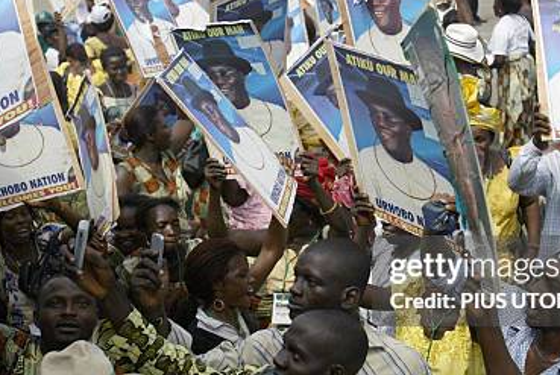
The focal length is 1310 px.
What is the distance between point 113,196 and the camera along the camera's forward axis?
477 centimetres

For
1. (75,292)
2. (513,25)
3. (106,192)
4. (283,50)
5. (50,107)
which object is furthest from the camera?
(513,25)

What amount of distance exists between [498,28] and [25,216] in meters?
4.93

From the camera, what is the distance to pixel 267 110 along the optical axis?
6271 mm

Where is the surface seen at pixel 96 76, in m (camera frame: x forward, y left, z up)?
(10.16, 1.43, 0.86)

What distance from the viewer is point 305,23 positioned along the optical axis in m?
9.65

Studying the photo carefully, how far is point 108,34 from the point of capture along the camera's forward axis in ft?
37.9

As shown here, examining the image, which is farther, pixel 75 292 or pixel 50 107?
pixel 50 107

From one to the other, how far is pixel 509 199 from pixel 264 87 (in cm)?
127

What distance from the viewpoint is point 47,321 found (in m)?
3.89

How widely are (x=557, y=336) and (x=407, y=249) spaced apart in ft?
3.43

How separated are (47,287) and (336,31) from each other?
439 cm

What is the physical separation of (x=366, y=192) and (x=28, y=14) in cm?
147

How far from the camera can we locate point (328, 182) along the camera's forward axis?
633cm

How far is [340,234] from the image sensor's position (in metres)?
5.55

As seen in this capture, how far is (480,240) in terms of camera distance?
365 centimetres

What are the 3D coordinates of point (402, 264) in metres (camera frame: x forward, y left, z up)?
(4.87, -0.46, -0.29)

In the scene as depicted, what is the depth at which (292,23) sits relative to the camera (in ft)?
29.2

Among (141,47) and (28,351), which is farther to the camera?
(141,47)

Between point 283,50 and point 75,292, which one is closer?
point 75,292

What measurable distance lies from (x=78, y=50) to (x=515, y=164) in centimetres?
560

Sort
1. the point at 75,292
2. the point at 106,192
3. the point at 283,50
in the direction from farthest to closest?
the point at 283,50 > the point at 106,192 > the point at 75,292

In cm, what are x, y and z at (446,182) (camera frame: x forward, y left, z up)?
(491, -63, 2)
